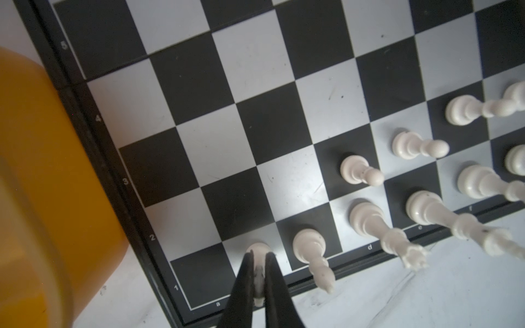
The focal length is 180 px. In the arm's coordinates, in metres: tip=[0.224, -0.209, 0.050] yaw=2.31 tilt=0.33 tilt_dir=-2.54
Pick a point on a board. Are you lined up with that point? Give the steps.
Board: at (223, 103)
Spot straight below the gripper: (256, 240)
Error right in the picture ~ -0.019 m
Error up in the picture ~ 0.079 m
Picture right, in the arm's axes = (cos(yaw), sin(yaw)) = (cos(2.31), sin(2.31)) = (-0.674, 0.739)
Picture up, in the arm's axes = (-sin(yaw), cos(yaw)) = (-0.739, -0.674)
Move = error right * picture right + error up * picture up = -0.019 * (-0.674, 0.739) + 0.079 * (-0.739, -0.674) = (-0.046, -0.067) m
Goal = tip + move = (0.224, -0.209) + (-0.046, -0.067) = (0.178, -0.276) m
Length of the move = sqrt((-0.046)**2 + (-0.067)**2) = 0.081 m
Lined up (within 0.02 m)? 0.081 >= 0.02, so no
